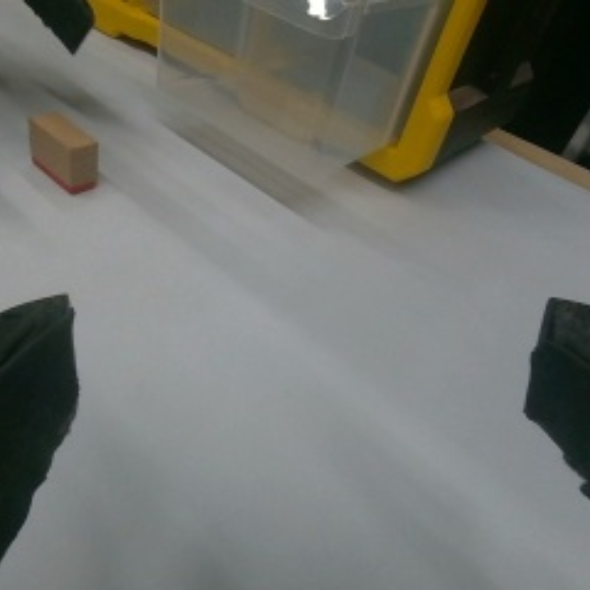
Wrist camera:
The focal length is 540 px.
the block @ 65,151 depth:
9.3 in
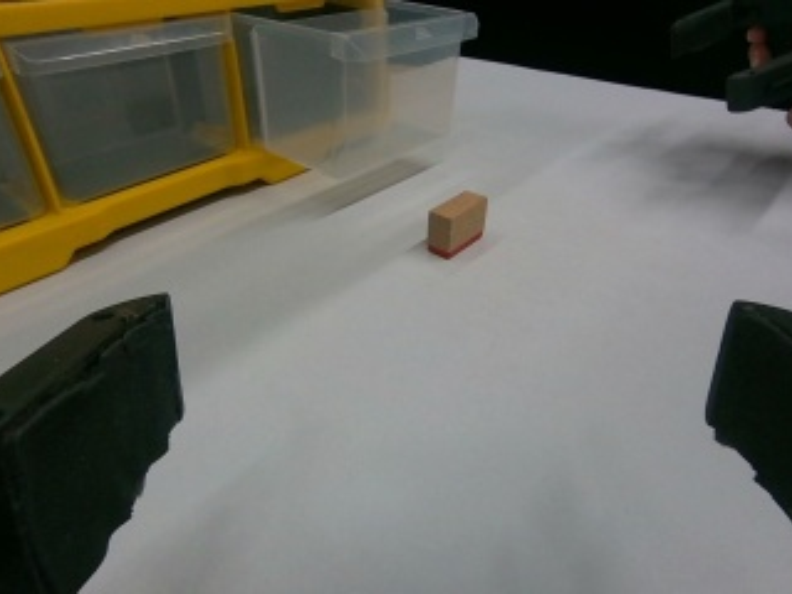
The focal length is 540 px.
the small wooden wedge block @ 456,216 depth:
11.1 in
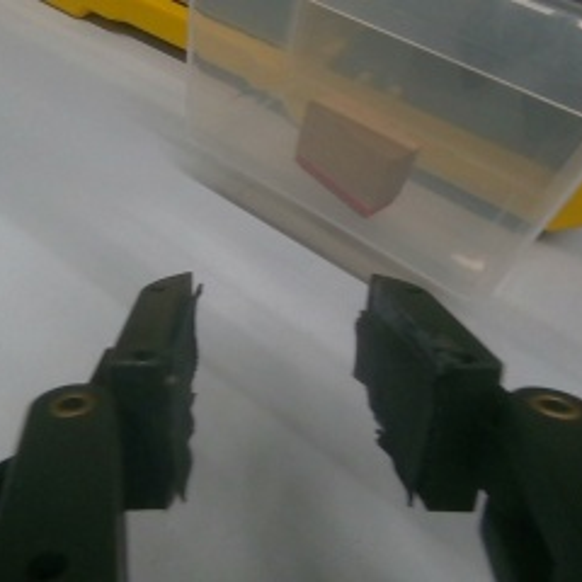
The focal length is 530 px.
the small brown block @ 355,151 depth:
5.7 in
